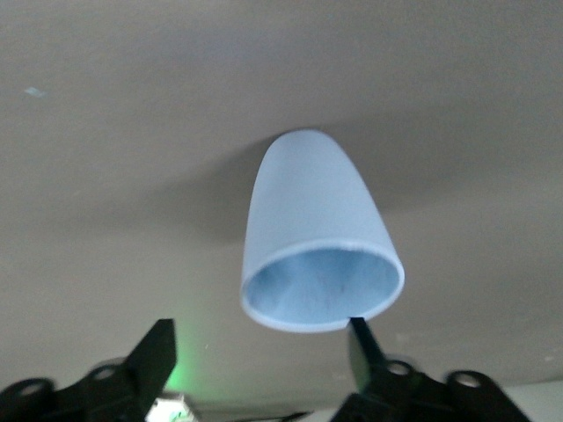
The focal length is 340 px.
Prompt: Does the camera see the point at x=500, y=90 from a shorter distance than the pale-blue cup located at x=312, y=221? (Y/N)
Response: N

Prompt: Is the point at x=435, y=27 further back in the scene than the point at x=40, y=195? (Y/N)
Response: N

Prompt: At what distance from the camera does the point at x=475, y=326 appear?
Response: about 0.429 m

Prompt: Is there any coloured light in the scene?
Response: Yes, there is a green glow on the surface near the left gripper finger.

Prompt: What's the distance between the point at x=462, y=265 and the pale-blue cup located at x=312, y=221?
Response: about 0.244 m

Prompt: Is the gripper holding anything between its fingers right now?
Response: No, nothing is between them

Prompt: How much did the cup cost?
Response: The photo can't tell me what the cup cost.

